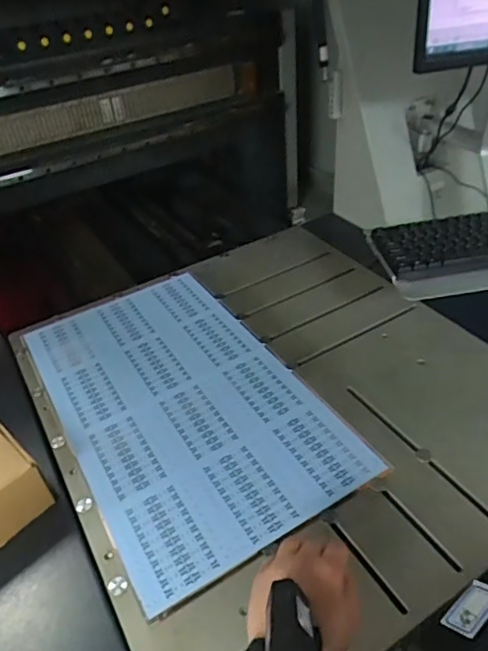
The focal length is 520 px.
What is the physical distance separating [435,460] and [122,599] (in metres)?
0.412

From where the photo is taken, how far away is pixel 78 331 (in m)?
0.951

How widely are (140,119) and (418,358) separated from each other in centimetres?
91.2

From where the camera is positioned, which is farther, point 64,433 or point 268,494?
point 64,433

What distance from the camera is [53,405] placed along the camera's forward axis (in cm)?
80.3

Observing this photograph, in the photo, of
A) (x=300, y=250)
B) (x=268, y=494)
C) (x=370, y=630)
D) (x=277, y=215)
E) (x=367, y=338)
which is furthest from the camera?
(x=277, y=215)

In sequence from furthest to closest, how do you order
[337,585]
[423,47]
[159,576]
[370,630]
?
[423,47], [159,576], [370,630], [337,585]

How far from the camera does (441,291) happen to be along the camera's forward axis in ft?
2.572

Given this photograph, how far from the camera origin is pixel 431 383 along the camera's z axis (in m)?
0.777

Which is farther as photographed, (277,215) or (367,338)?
(277,215)

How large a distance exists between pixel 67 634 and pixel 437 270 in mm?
679

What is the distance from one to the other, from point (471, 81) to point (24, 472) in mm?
836

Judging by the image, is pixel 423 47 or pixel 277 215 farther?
pixel 277 215

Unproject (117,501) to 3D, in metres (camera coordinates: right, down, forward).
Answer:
(-0.160, 0.221, 0.658)

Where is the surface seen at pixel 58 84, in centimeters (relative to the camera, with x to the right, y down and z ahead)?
(-39.3, -50.9, 110.3)

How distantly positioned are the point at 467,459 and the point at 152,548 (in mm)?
408

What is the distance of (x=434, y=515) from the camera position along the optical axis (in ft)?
2.012

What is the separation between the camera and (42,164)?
1.208m

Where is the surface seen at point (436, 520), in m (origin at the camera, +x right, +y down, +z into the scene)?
(0.224, 0.226, 0.608)

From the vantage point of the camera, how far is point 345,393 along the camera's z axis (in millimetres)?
770

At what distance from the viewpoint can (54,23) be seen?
1107 millimetres

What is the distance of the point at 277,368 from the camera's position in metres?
0.822

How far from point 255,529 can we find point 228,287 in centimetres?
50.0
